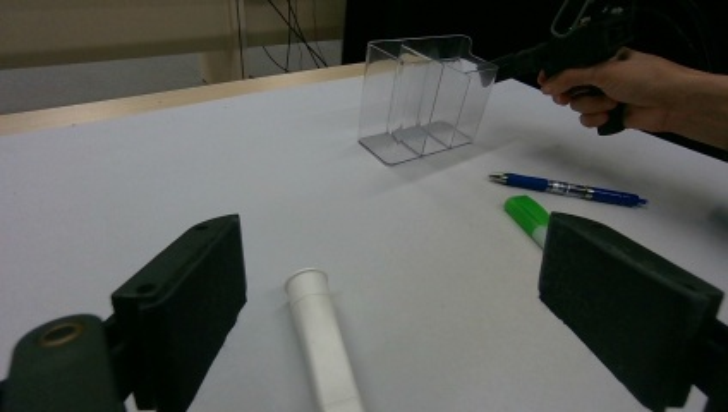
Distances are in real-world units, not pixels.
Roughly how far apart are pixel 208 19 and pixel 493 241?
1687 mm

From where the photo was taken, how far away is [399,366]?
8.18 inches

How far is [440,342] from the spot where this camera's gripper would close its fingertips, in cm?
13.7

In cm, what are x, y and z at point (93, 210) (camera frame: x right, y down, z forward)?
(-20.2, 0.3, 27.6)

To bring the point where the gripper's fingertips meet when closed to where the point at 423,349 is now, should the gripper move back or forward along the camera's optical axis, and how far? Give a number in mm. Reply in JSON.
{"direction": "forward", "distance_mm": 105}

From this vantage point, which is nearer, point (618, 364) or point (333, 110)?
point (618, 364)

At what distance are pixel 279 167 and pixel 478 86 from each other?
0.21 m

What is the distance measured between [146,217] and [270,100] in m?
0.23

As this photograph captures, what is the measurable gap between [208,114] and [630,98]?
0.42m

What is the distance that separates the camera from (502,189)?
35.8 cm

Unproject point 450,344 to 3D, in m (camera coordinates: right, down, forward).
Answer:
(0.052, 0.082, 0.222)

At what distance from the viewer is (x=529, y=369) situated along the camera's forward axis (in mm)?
215

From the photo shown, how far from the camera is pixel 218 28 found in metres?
1.60

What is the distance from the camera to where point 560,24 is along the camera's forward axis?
1.156 ft

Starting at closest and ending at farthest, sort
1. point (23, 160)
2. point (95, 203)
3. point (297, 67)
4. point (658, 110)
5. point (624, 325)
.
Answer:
1. point (624, 325)
2. point (95, 203)
3. point (23, 160)
4. point (658, 110)
5. point (297, 67)

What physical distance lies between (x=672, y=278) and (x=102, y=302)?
10.34 inches

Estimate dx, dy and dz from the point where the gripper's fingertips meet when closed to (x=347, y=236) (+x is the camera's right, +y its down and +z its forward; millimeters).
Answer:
(-22, 15, 172)

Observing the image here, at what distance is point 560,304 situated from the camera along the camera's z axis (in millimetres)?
89

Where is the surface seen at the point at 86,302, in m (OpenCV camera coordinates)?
(-0.163, 0.057, 0.217)

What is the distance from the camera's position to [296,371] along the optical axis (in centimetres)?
19.9

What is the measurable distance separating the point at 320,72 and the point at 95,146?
1.190 feet

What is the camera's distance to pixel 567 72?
0.35 metres

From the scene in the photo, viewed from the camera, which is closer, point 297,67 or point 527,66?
point 527,66

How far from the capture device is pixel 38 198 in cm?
28.0

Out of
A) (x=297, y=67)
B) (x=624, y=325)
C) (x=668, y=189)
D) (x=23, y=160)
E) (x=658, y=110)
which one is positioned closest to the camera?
(x=624, y=325)

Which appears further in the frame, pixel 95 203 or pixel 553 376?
pixel 95 203

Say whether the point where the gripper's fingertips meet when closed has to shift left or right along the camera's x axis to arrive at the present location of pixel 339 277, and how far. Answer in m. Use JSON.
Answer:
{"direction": "left", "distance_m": 0.026}
